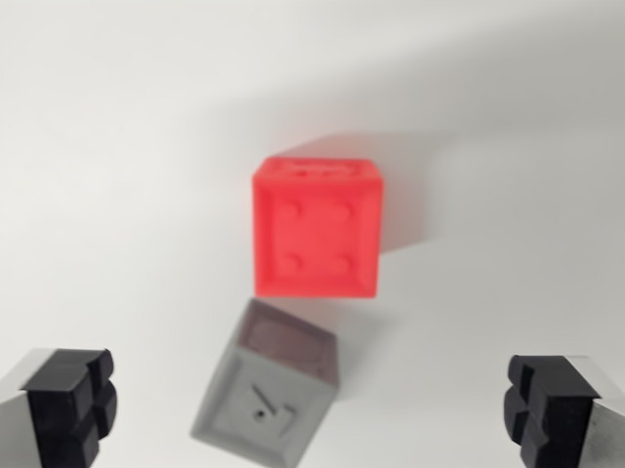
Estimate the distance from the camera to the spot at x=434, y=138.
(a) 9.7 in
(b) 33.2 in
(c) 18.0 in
(a) 9.7 in
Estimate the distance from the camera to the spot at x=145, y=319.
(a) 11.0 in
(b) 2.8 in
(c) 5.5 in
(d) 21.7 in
(a) 11.0 in
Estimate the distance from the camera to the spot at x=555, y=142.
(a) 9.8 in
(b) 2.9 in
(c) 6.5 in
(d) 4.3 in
(a) 9.8 in
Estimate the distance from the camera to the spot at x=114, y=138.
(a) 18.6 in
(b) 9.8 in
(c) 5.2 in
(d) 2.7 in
(b) 9.8 in
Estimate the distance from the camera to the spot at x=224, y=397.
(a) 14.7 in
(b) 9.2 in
(b) 9.2 in
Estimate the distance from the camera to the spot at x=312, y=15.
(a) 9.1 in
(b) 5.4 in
(a) 9.1 in
